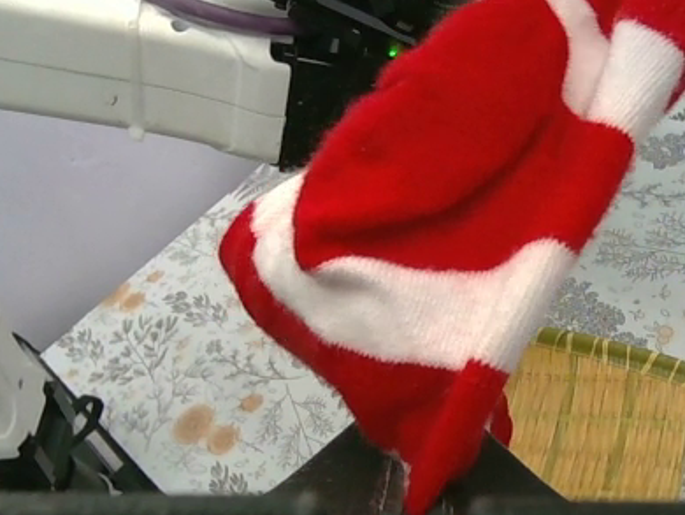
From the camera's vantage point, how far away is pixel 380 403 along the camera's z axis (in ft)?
0.28

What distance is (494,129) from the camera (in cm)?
8.5

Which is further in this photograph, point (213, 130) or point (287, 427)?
point (287, 427)

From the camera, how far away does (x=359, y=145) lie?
3.43 inches

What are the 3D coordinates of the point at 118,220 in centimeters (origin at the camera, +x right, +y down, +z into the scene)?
(-25.9, -4.2, 84.5)

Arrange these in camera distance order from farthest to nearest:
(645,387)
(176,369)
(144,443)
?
(176,369) → (144,443) → (645,387)

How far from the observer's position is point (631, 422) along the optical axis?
422 mm

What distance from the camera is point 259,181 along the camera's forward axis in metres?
0.87

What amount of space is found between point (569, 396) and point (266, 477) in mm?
242

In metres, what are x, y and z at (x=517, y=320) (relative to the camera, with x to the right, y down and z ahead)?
(0.021, 0.007, 0.080)

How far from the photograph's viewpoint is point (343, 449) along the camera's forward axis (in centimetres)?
9.6

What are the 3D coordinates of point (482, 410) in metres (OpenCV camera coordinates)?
(0.016, 0.018, 0.079)

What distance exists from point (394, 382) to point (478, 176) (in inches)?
1.07

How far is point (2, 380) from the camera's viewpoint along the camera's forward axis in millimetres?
456

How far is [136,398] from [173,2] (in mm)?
460

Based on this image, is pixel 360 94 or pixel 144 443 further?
pixel 144 443

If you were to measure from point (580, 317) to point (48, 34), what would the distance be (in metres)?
0.41

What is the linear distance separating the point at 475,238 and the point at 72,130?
774 millimetres

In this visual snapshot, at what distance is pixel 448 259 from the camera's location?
84 mm

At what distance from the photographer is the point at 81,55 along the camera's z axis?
29.4 cm

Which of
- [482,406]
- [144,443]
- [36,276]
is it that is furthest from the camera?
[36,276]

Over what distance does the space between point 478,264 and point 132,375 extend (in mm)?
660

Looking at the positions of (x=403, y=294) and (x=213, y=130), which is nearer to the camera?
(x=403, y=294)
